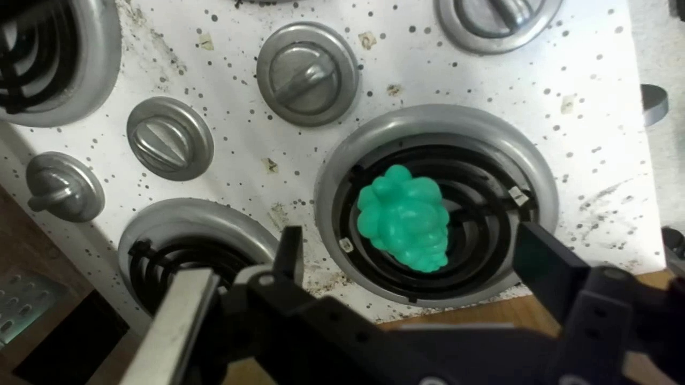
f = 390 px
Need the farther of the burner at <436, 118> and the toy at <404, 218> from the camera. The burner
